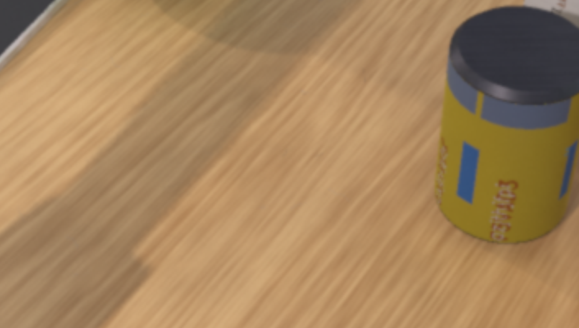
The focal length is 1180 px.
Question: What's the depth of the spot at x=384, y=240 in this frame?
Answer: 63.1 centimeters, roughly.

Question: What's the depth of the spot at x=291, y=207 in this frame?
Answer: 64.9 centimeters, roughly.

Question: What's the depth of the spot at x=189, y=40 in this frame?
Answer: 74.9 centimeters, roughly.

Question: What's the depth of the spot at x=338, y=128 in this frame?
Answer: 69.1 centimeters, roughly.

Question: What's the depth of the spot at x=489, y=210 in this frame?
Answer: 60.7 centimeters, roughly.

